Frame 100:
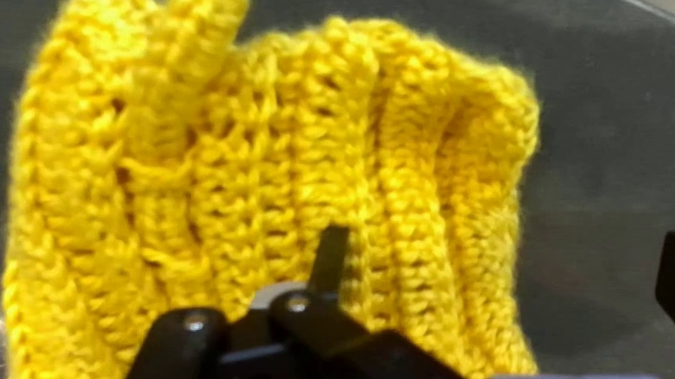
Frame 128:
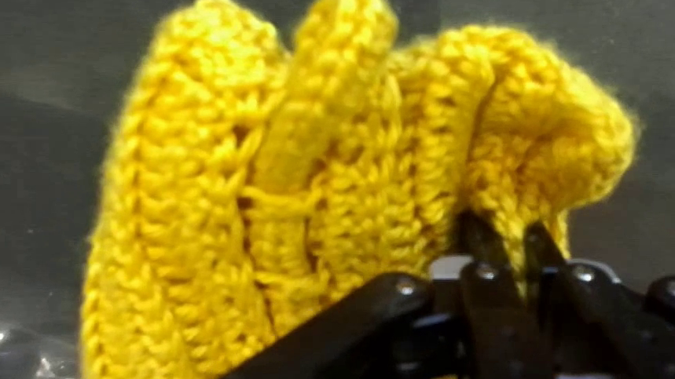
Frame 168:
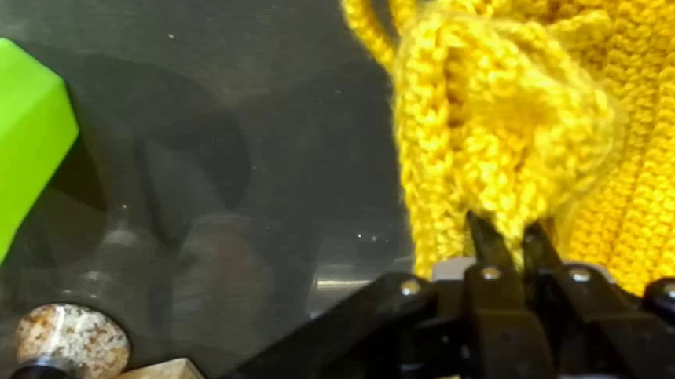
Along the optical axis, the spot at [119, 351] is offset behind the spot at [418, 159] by 19 cm.
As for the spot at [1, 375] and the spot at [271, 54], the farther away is the spot at [1, 375].
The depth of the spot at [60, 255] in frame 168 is 32 cm.
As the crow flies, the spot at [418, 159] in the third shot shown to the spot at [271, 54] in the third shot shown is 11 cm.
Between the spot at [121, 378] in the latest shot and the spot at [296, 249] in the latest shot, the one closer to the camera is the spot at [296, 249] in the latest shot.
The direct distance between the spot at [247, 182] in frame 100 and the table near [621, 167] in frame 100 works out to 12 cm.
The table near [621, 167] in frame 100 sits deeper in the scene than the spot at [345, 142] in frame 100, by 3 cm.
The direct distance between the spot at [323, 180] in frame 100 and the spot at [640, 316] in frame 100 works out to 13 cm.
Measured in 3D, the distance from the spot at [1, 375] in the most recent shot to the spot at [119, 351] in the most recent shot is 9 cm.
